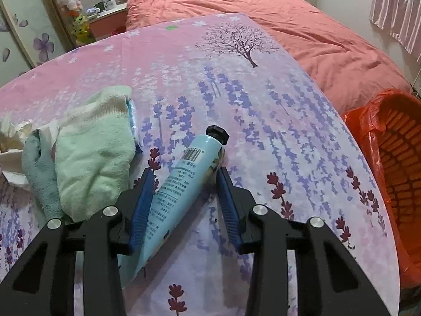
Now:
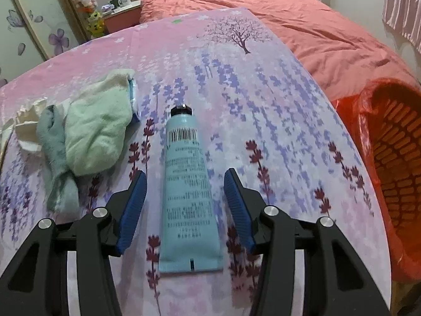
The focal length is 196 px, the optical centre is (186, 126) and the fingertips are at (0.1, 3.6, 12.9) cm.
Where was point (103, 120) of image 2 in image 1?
[102, 158]
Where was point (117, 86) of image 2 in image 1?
[114, 111]
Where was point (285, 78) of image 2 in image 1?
[298, 96]
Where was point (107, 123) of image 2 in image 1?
[107, 160]
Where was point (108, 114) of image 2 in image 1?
[108, 150]
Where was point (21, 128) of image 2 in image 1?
[4, 157]
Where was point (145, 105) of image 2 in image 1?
[147, 130]
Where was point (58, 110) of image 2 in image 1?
[44, 136]
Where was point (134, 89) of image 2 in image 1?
[133, 113]
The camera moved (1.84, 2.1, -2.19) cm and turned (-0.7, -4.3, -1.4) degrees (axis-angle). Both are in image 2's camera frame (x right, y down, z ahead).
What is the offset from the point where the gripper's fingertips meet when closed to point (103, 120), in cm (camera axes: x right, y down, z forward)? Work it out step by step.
In image 1: (102, 158)
Lens distortion: small
Corrected for the turn = (102, 158) rotated by (0.7, 4.3, 1.4) degrees = (118, 153)
Parallax in y = 153 - 120 = 33 px
Pixels from centre = 153 - 126 = 27 px
Depth = (focal length * move down - pixels from centre * move ahead) / parallax = (196 * 2.1 - 27 * (-2.19)) / 33 = (411.6 - (-59.13)) / 33 = 470.73 / 33 = 14.3 cm
Right of the camera: about -6.4 cm
Down from the camera: about -0.4 cm
From the fingertips = (right, down, depth) - fingertips = (-6.4, -0.4, 14.3) - (0.1, 3.6, 12.9) = (-6.5, -4.0, 1.4) cm
Would closing now pinch that exact spot? no
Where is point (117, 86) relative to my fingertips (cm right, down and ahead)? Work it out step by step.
In image 1: (114, 111)
Lens distortion: too large to triangulate
Estimated depth: about 16.2 cm
Right of the camera: about -6.1 cm
Down from the camera: about -3.5 cm
From the fingertips = (right, down, depth) - fingertips = (-6.1, -3.5, 16.2) - (0.1, 3.6, 12.9) = (-6.2, -7.1, 3.3) cm
Would closing now pinch that exact spot? no
